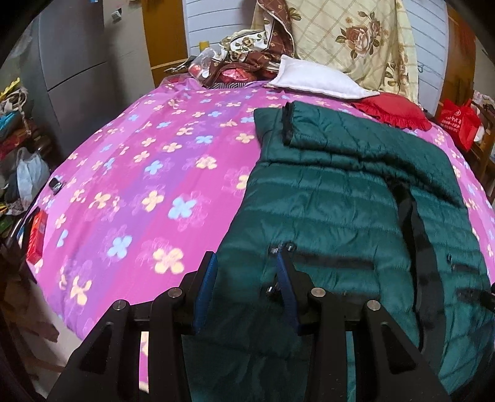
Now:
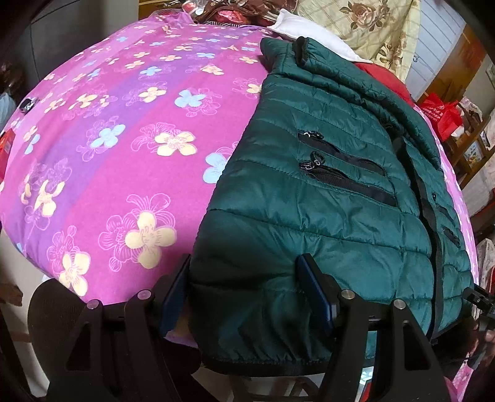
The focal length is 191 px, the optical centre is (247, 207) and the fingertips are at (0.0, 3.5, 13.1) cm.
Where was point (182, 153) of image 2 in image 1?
[173, 271]
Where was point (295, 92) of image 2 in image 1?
[277, 187]
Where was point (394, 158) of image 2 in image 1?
[394, 236]
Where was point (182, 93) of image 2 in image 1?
[175, 202]
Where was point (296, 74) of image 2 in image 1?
[281, 157]
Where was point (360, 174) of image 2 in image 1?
[336, 281]
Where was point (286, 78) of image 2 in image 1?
[272, 164]
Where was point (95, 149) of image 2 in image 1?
[111, 257]
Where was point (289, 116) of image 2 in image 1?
[261, 229]
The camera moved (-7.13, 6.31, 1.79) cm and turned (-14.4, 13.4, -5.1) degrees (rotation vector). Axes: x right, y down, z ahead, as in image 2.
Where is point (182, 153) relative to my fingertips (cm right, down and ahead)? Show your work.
Match in image 1: (173, 271)
Lens distortion: too large to triangulate
Estimated depth ≈ 15.9 cm
Right of the camera ≈ -5.9 cm
Down from the camera ≈ -4.8 cm
From the fingertips = (right, down, depth) − fingertips = (-5.9, -4.8, 15.9) − (0.0, 3.5, 13.1) = (-5.9, -8.3, 2.8) cm
Is that point where the fingertips would close? no
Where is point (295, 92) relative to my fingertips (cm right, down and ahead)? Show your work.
Match in image 1: (277, 187)
Lens distortion: too large to triangulate
Estimated depth ≈ 19.9 cm
Right of the camera ≈ 5.9 cm
Down from the camera ≈ -14.2 cm
From the fingertips = (right, down, depth) − fingertips = (5.9, -14.2, 19.9) − (0.0, 3.5, 13.1) = (5.9, -17.7, 6.8) cm
Is that point where the fingertips would close? no
